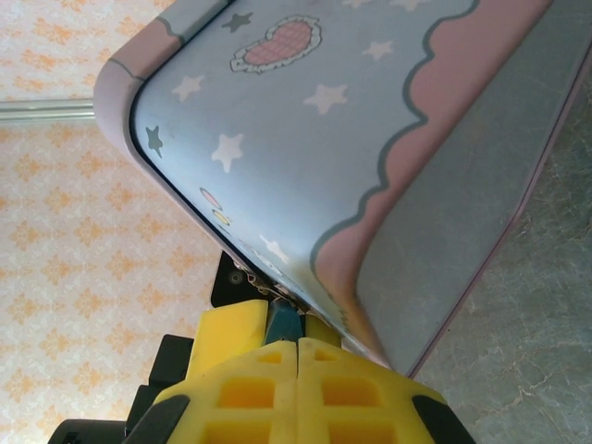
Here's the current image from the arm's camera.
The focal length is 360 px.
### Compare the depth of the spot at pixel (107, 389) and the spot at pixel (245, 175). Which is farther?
The spot at pixel (107, 389)

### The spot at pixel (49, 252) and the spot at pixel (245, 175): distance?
82.3 cm

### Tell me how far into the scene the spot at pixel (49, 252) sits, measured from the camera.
71.7 cm

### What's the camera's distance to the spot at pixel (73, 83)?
68.4 cm

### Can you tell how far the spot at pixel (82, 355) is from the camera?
69.4 cm

